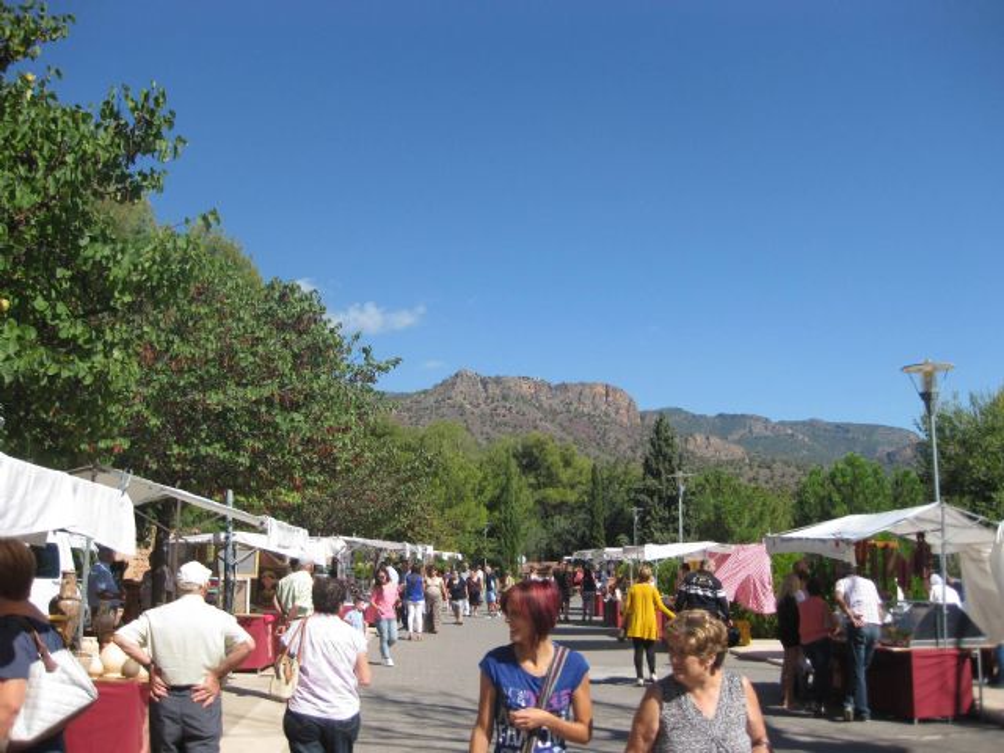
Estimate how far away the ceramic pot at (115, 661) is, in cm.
753.1
